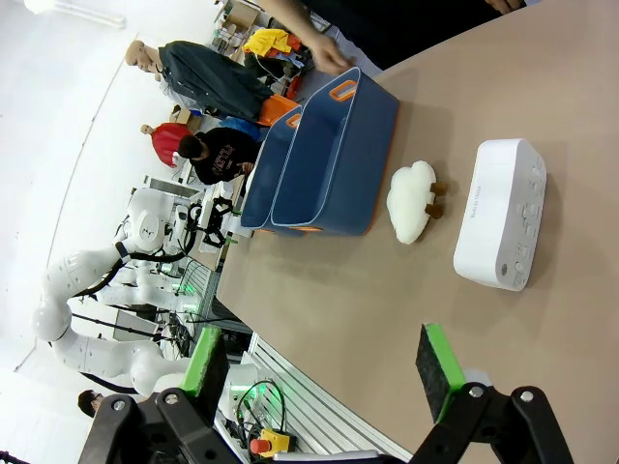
What's the depth to the point at (104, 143)?
A: 404.5cm
B: 725.5cm
A: 404.5cm

I need to know which is nearer the camera, the point at (375, 310) or the point at (554, 88).
A: the point at (375, 310)
B: the point at (554, 88)
B: the point at (554, 88)

Estimate the camera's range to the point at (261, 216).
A: 85.8cm
B: 49.7cm
C: 148.0cm
A: 85.8cm

how about the point at (307, 79), is it farther than 500cm from the camera
A: Yes
B: No
B: No

What depth does the camera see the point at (593, 347) at?
A: 30.3cm
B: 15.0cm
C: 21.3cm
C: 21.3cm

What's the z-distance of the point at (128, 254) from the camera?
A: 165.4cm
B: 528.3cm
C: 295.6cm
D: 92.6cm
D: 92.6cm

